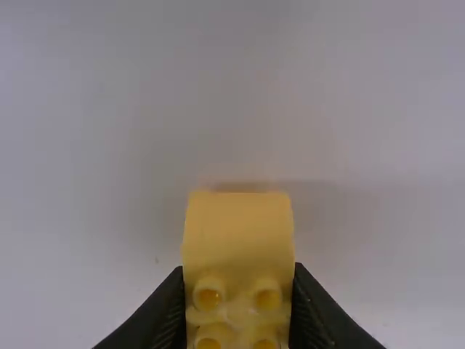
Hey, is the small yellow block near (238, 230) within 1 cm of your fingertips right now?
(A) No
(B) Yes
(A)

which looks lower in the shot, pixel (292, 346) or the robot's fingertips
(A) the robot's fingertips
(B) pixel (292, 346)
(B)

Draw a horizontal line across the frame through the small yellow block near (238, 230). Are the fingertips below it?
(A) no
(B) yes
(B)

